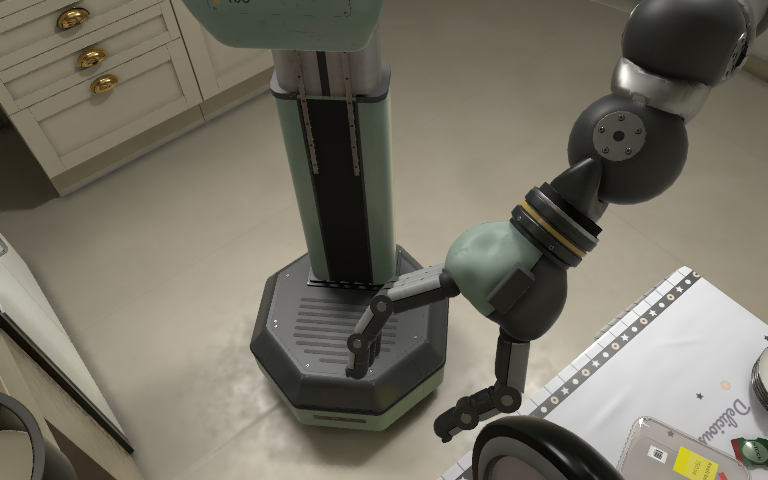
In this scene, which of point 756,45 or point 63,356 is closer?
point 63,356

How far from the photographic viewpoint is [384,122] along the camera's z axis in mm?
1322

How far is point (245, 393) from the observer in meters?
1.897

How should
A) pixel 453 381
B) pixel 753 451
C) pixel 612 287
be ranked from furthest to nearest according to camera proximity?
pixel 612 287 > pixel 453 381 > pixel 753 451

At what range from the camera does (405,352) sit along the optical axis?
5.500ft

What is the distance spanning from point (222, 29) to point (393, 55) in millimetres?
1955

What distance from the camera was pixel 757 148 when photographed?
2.409 m

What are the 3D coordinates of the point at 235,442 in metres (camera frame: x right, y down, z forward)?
(-0.412, 0.561, 1.810)

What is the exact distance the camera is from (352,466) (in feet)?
5.772

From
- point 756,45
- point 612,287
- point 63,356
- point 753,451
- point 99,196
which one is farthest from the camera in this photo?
point 756,45

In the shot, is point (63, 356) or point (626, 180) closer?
point (626, 180)

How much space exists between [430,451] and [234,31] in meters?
1.257

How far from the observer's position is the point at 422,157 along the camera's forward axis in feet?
8.010

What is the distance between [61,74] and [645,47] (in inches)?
80.29

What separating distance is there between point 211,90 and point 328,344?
1.221m

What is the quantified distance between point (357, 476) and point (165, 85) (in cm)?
148.1

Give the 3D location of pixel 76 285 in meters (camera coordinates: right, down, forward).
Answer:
(-1.011, 0.150, 2.147)

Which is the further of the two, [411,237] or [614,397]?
[411,237]

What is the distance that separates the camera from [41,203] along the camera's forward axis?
2370 mm

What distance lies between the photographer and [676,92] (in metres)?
0.411

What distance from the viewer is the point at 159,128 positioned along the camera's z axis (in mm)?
2475

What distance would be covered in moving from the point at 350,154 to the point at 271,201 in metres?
1.010

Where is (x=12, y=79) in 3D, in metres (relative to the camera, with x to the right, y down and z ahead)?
(-1.110, -0.479, 1.951)
